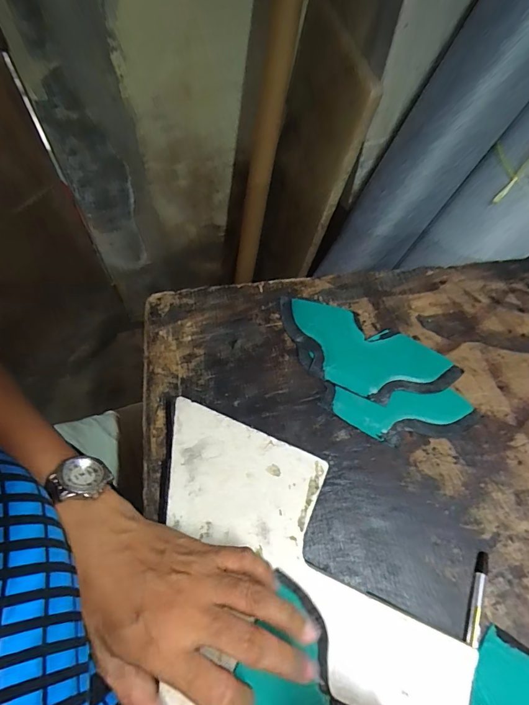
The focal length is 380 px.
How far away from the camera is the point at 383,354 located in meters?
0.40

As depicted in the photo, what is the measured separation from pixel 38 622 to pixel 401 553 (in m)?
0.26

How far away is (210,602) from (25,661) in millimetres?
96

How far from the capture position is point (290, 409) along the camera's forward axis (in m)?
0.37

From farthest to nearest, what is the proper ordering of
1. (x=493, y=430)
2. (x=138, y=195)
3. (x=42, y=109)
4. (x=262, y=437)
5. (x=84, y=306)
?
(x=84, y=306) → (x=138, y=195) → (x=42, y=109) → (x=493, y=430) → (x=262, y=437)

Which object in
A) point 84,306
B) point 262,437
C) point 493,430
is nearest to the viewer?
point 262,437

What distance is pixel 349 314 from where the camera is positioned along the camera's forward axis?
422 mm

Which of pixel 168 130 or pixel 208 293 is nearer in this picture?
pixel 208 293

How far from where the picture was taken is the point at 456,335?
0.42 metres

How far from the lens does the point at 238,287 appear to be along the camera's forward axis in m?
0.43

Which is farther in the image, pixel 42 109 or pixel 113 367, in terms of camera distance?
pixel 113 367

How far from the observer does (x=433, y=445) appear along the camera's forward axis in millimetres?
357

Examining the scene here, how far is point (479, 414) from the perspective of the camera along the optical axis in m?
0.37

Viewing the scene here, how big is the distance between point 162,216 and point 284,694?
3.227 feet

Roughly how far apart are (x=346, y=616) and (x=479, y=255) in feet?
1.40

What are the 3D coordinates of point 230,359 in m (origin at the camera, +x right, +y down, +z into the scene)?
(-0.035, 0.007, 0.389)

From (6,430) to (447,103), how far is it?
1.722ft

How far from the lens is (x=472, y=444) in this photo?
35.8 cm

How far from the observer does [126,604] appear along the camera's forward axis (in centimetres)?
22.3

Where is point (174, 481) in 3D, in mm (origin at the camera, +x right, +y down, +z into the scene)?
(-73, 104, 311)

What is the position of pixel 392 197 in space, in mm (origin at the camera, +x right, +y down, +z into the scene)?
(169, -205, 509)

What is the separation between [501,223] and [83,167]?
2.509 ft
